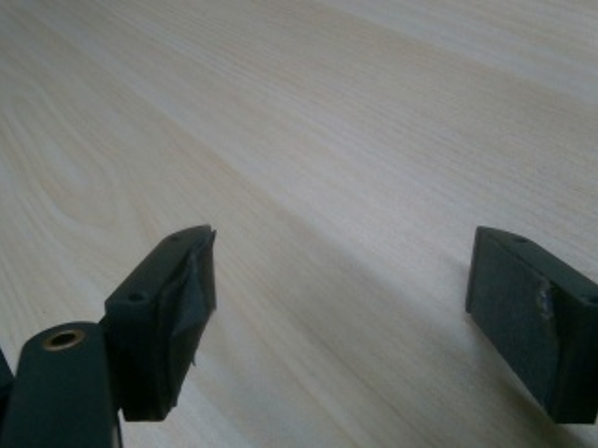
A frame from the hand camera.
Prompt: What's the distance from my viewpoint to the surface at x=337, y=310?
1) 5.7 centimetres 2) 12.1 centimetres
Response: 2

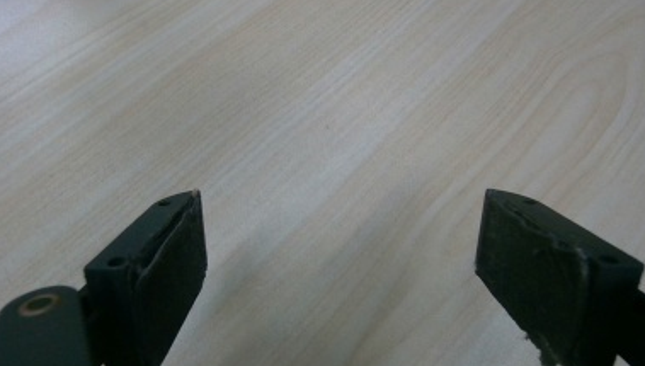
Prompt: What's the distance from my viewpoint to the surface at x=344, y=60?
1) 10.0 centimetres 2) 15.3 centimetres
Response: 2

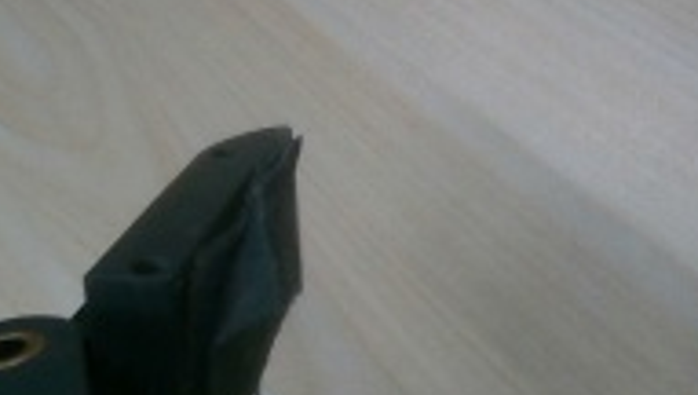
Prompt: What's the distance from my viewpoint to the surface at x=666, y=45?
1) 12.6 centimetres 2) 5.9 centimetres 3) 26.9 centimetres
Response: 1

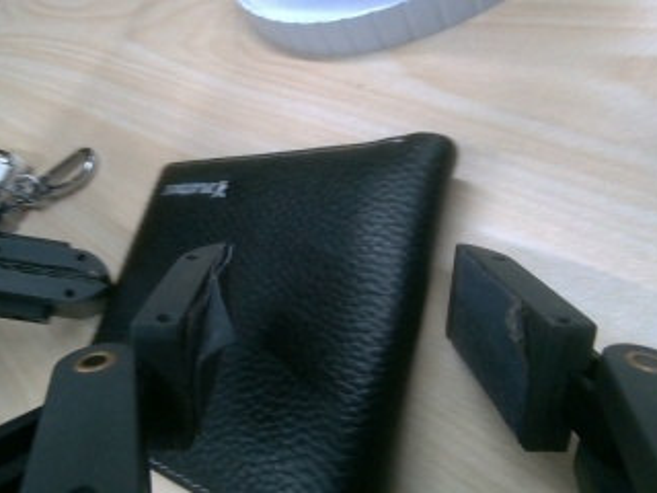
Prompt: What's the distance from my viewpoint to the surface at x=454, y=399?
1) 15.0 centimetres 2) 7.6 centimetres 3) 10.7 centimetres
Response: 3

